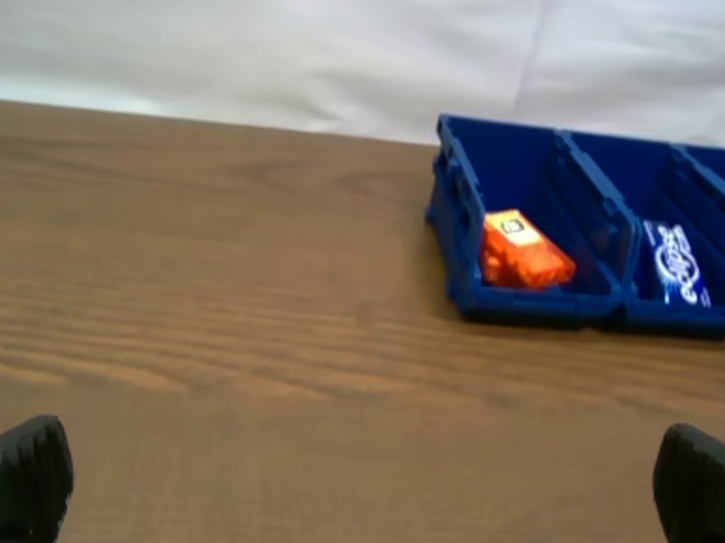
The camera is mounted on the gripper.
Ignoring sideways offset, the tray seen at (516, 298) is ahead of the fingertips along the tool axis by 252 mm.
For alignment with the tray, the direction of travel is right.
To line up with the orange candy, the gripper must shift right.
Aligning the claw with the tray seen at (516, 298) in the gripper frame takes 85 mm to the right and 127 mm down.
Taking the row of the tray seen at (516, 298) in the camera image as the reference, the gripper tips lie below it.
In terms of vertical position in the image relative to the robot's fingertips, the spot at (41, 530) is further down.
